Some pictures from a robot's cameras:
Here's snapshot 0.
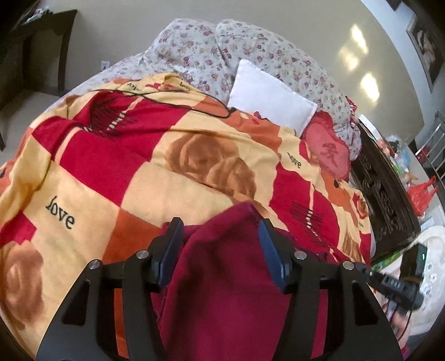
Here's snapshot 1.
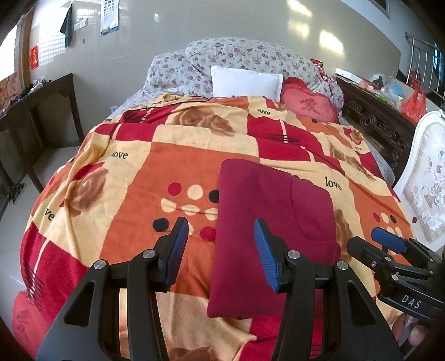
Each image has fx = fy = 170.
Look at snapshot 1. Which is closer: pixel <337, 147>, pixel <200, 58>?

Pixel <337, 147> is closest.

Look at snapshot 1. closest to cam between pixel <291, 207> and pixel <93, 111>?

Pixel <291, 207>, it seems.

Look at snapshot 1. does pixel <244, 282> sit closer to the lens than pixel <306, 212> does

Yes.

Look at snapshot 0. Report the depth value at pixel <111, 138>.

Around 24.0 centimetres.

